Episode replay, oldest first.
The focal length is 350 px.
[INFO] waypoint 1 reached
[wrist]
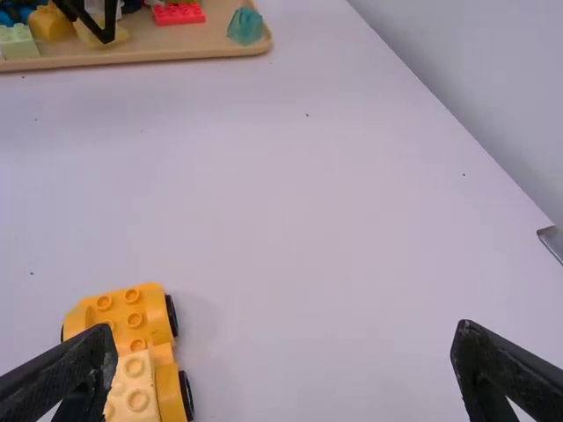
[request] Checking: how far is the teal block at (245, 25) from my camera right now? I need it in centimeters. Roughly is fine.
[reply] The teal block at (245, 25) sits about 43 centimeters away.
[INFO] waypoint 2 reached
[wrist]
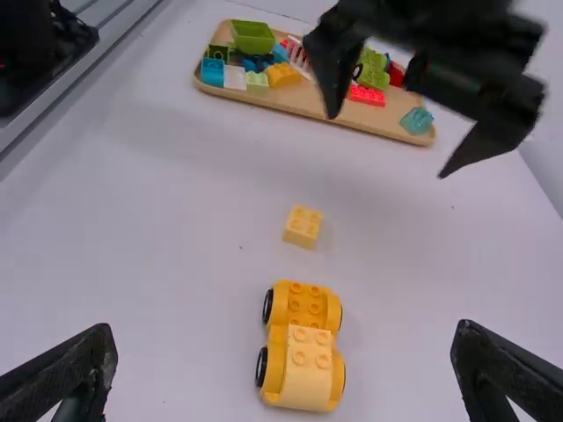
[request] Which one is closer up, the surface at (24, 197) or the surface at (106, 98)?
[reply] I'd say the surface at (24, 197).
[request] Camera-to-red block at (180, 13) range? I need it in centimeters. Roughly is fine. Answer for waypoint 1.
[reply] It's roughly 45 centimeters from the lens.
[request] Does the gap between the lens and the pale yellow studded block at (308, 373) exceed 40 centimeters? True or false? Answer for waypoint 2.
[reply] False.
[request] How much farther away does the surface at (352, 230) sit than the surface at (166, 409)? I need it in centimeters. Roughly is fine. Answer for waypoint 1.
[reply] Close to 12 centimeters.
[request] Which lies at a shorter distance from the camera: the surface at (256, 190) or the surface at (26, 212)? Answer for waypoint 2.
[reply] the surface at (26, 212)
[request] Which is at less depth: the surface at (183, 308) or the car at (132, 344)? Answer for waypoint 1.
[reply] It looks like the car at (132, 344) is nearer.
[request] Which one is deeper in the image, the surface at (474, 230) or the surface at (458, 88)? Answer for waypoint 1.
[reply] The surface at (458, 88) is further away.
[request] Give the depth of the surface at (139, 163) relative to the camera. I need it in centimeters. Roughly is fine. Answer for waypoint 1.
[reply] The depth is 30 centimeters.
